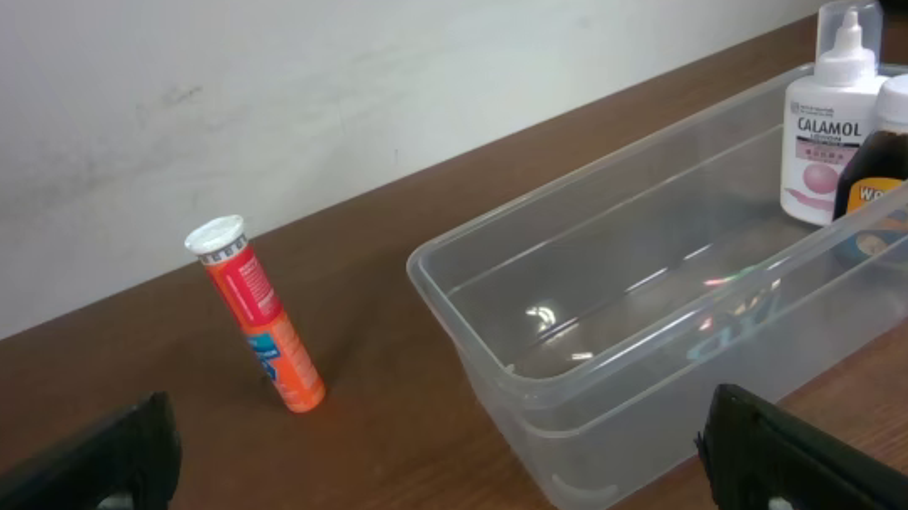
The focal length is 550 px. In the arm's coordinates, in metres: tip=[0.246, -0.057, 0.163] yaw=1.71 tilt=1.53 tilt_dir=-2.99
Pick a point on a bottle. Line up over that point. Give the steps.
Bottle: pixel (831, 98)
Going straight down, the gripper lands: below the picture
Error right in the picture ≈ 0.217 m
Error up in the picture ≈ 0.249 m
Picture right, in the arm's axes = (cos(yaw), sin(yaw)) = (cos(1.71), sin(1.71)) = (-0.139, 0.990)
Picture up, in the arm's axes = (-sin(yaw), cos(yaw)) = (-0.990, -0.139)
Move = error right · picture right + error up · picture up = 0.217 · (-0.139, 0.990) + 0.249 · (-0.990, -0.139) = (-0.277, 0.180) m
Target = tip + move = (0.246, -0.057) + (-0.277, 0.180) = (-0.031, 0.123) m
Distance to move = √((-0.277)² + 0.180²) = 0.330 m
Lined up already (within 0.02 m)? 0.330 ≥ 0.02, so no
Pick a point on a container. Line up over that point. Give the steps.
Container: pixel (636, 289)
Going straight down, the gripper lands: below the picture
Error right in the picture ≈ 0.087 m
Error up in the picture ≈ 0.234 m
Picture right, in the arm's axes = (cos(yaw), sin(yaw)) = (cos(1.71), sin(1.71)) = (-0.139, 0.990)
Picture up, in the arm's axes = (-sin(yaw), cos(yaw)) = (-0.990, -0.139)
Move = error right · picture right + error up · picture up = 0.087 · (-0.139, 0.990) + 0.234 · (-0.990, -0.139) = (-0.244, 0.054) m
Target = tip + move = (0.246, -0.057) + (-0.244, 0.054) = (0.002, -0.003) m
Distance to move = √((-0.244)² + 0.054²) = 0.250 m
Lined up already (within 0.02 m)? 0.250 ≥ 0.02, so no
